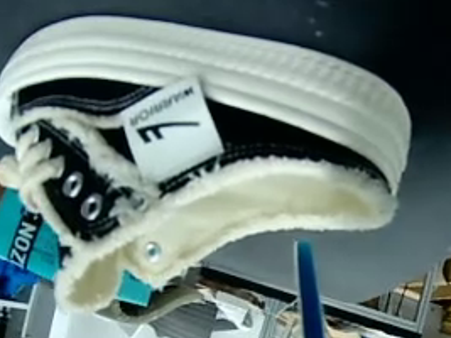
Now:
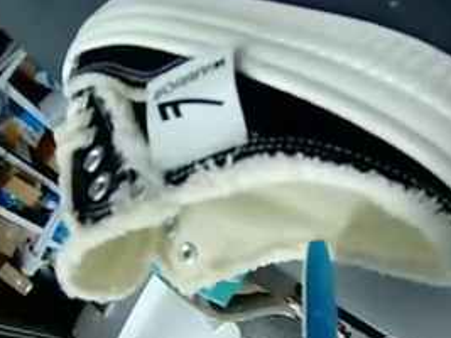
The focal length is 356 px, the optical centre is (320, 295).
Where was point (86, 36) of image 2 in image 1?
[26, 70]
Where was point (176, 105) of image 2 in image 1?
[156, 129]
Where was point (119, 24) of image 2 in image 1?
[66, 57]
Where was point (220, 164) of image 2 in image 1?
[209, 170]
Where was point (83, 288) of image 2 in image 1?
[75, 303]
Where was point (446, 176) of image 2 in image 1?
[368, 154]
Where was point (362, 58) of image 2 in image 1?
[298, 77]
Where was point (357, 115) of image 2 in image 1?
[303, 122]
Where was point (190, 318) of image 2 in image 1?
[104, 332]
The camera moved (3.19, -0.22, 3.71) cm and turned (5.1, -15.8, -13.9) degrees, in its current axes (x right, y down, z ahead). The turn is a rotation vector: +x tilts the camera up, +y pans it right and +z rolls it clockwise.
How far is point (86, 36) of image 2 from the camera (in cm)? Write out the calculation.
Same point in image 1: (26, 70)
Lens distortion: too large to triangulate
Depth by eye ≈ 11.3 cm
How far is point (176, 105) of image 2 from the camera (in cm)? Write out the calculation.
Same point in image 1: (156, 129)
Lens distortion: too large to triangulate
Depth by eye ≈ 9.3 cm
